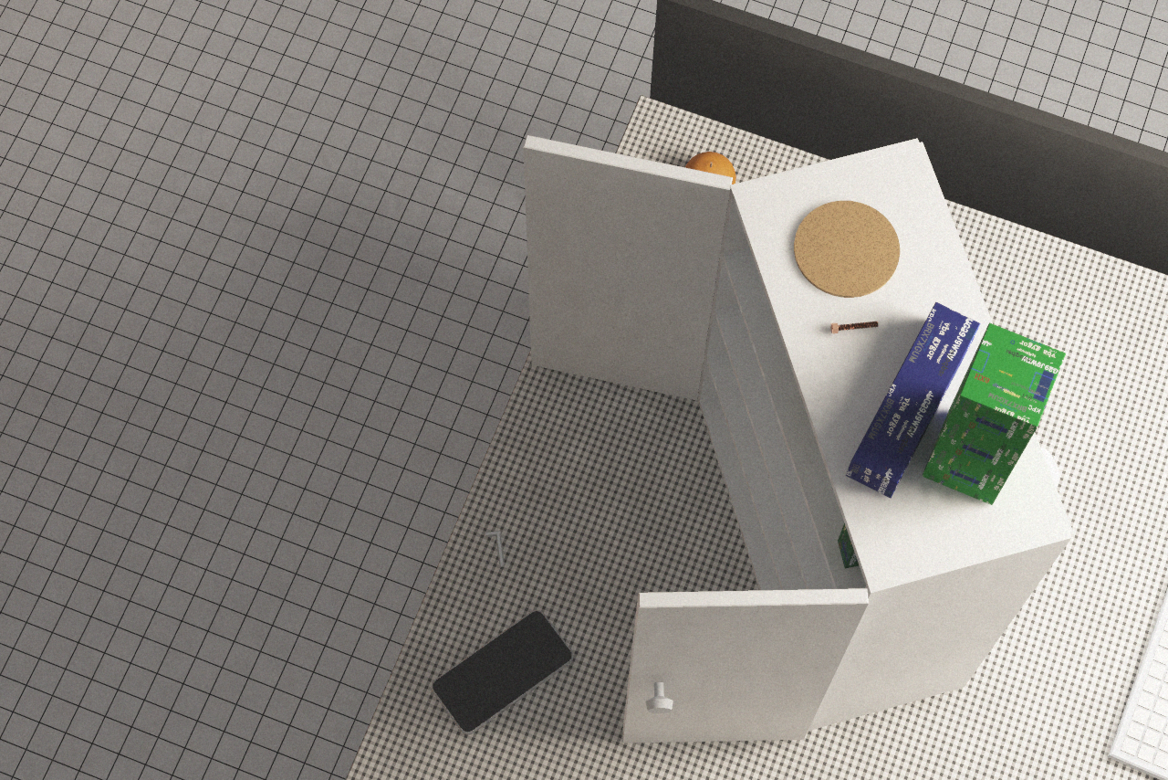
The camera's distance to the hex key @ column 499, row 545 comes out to 2.46 m.
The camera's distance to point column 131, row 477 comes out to 3.15 m.
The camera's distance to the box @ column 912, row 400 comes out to 1.90 m.
